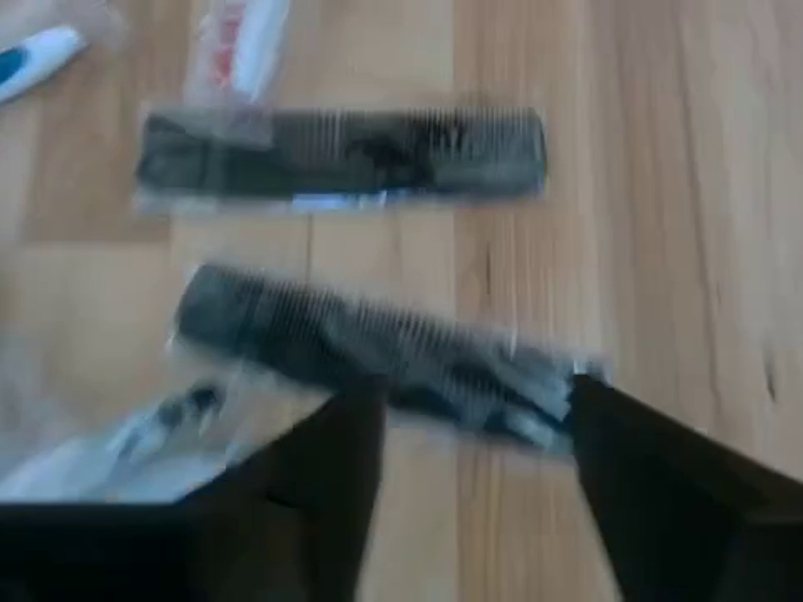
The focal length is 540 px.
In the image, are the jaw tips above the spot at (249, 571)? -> Yes
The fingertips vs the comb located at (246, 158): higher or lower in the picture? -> Lower
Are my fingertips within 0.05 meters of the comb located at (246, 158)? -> No
